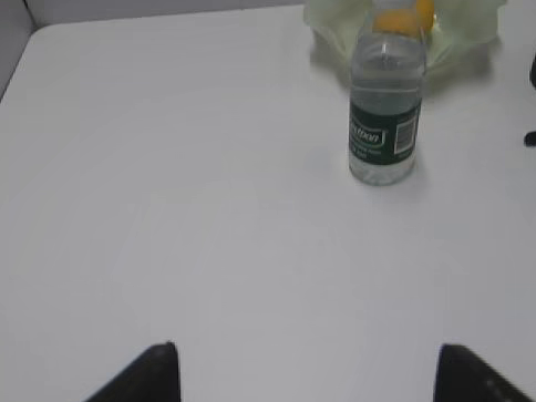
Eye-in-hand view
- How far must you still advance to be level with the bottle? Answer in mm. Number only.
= 317
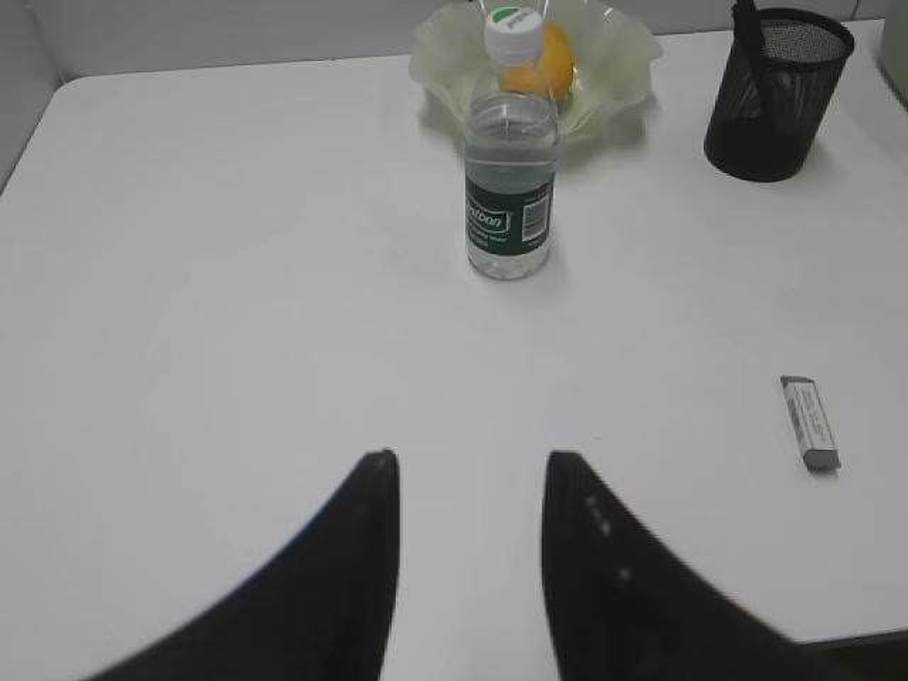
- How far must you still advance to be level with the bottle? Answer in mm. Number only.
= 316
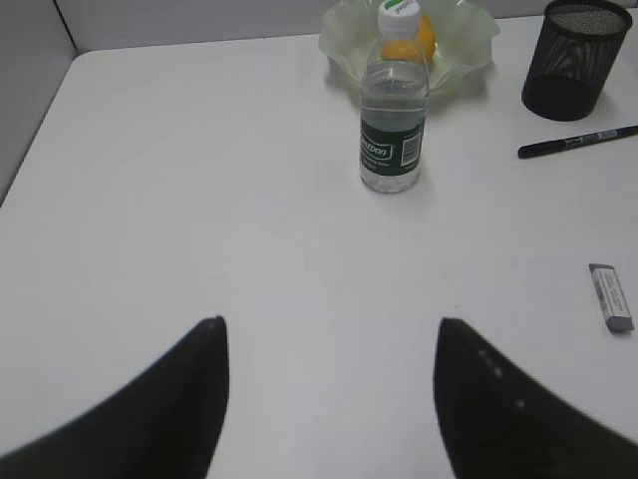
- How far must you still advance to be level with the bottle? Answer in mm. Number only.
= 311
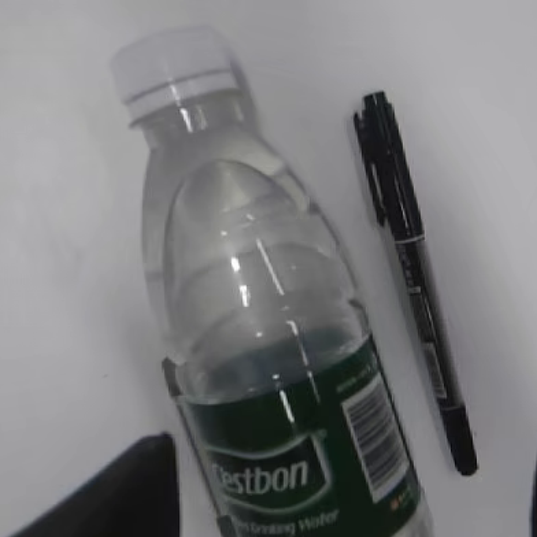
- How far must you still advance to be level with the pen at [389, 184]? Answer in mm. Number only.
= 123
